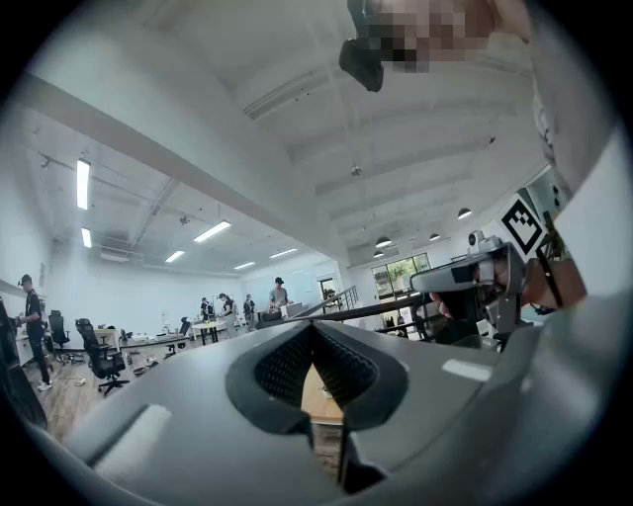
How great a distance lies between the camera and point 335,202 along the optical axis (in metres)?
4.718

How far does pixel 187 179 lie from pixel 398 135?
12.447 ft

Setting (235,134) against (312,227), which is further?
(312,227)

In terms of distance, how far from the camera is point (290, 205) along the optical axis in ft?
7.369

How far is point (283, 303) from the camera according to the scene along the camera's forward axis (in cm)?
371.7

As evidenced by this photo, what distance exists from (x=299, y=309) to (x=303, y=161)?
3318 millimetres

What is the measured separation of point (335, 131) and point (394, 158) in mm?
1829

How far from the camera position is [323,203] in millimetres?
4652

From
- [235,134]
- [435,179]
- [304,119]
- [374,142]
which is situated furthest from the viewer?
[435,179]

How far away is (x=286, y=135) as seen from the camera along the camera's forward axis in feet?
7.367

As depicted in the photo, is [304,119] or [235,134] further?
[304,119]

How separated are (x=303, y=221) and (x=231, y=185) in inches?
62.40

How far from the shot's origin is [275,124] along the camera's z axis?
1.967 meters

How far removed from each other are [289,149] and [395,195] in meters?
4.047

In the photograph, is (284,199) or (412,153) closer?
(284,199)

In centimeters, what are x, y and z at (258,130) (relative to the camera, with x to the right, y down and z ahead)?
(-80.3, -175.9, 172.0)

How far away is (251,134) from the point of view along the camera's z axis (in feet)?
5.054

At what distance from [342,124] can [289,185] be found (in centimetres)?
152.9

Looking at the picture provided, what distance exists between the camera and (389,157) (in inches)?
122.81

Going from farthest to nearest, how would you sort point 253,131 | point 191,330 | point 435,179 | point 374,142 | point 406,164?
point 191,330 > point 435,179 > point 406,164 > point 374,142 > point 253,131

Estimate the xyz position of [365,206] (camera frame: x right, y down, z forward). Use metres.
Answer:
(1.837, -1.697, 5.103)

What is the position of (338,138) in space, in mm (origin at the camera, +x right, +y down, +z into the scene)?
(475, -2246, 2496)

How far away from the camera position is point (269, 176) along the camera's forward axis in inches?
70.76
